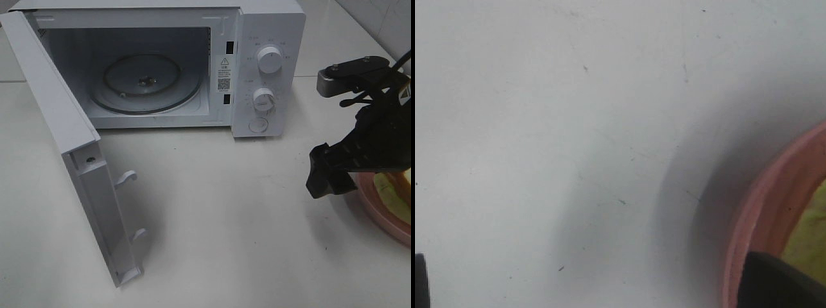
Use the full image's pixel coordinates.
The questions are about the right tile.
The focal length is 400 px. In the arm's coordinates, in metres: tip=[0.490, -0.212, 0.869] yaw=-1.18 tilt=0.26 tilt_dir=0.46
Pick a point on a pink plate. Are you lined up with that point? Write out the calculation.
Pink plate: at (748, 233)
Spot straight below the gripper: (582, 208)
Gap right in the image ≈ 0.095 m
Gap up in the image ≈ -0.011 m
Image right, in the arm's axes = (cos(yaw), sin(yaw)) = (cos(-1.18), sin(-1.18)) = (0.381, -0.925)
Image up, in the arm's axes = (-sin(yaw), cos(yaw)) = (0.925, 0.381)
Move = gap right × image right + gap up × image up = 0.095 × (0.381, -0.925) + (-0.011) × (0.925, 0.381) = (0.026, -0.092) m
Target = tip + move = (0.490, -0.212) + (0.026, -0.092) = (0.516, -0.304) m
Distance to move = √(0.026² + (-0.092)²) = 0.096 m
Lined up (within 0.02 m)? 0.096 ≥ 0.02, so no
